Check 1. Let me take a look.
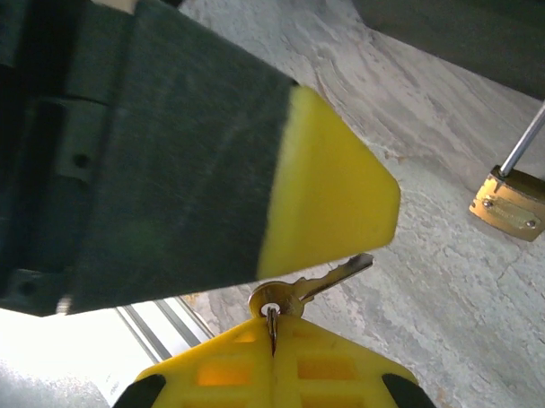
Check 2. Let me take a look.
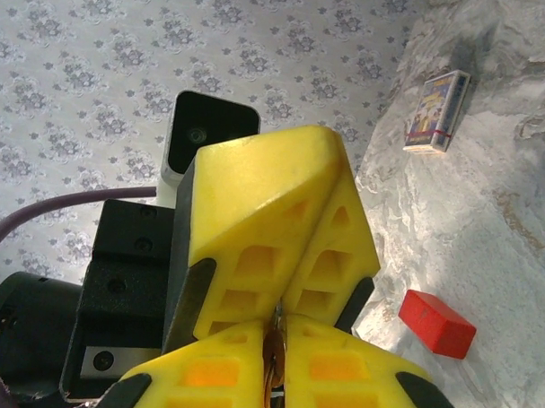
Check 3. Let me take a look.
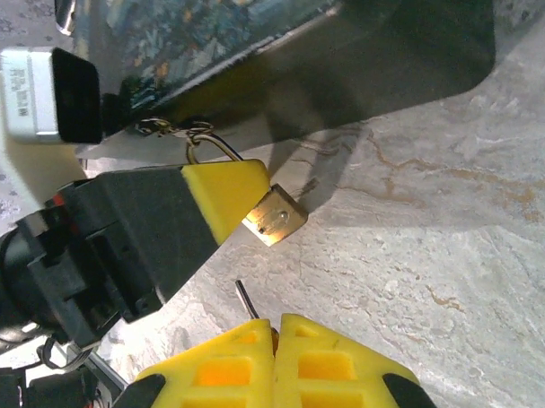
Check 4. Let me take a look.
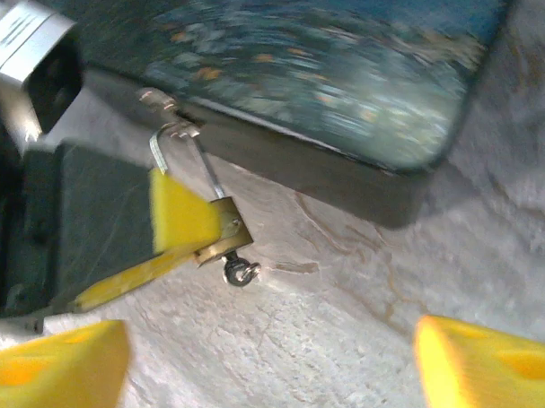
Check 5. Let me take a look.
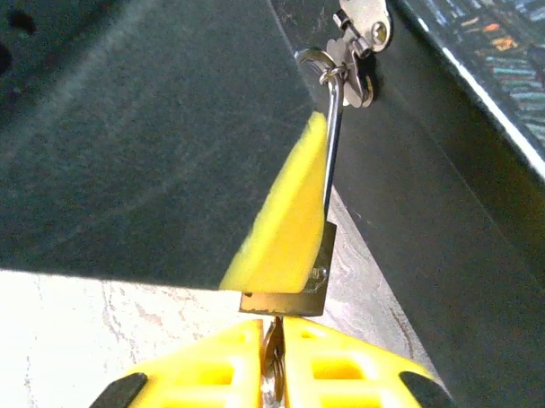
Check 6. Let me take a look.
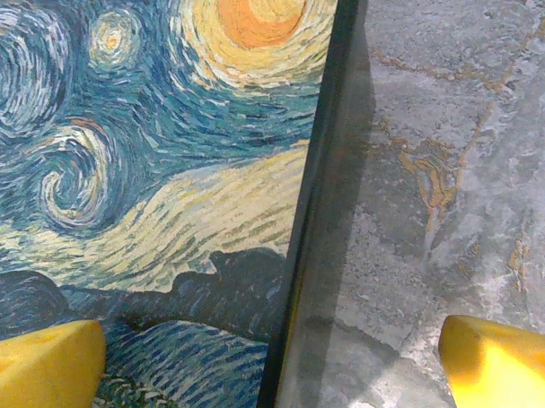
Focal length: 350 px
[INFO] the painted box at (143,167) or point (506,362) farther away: the painted box at (143,167)
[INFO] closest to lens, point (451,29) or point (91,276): point (91,276)
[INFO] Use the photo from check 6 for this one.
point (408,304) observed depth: 0.146 m
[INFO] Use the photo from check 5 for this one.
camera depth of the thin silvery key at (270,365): 0.091 m
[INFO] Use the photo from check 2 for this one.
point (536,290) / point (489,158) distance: 0.130 m
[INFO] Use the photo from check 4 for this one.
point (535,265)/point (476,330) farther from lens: point (535,265)
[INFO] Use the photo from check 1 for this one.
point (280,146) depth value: 0.061 m
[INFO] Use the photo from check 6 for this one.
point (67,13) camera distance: 0.114 m
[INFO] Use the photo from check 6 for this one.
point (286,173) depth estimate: 0.086 m
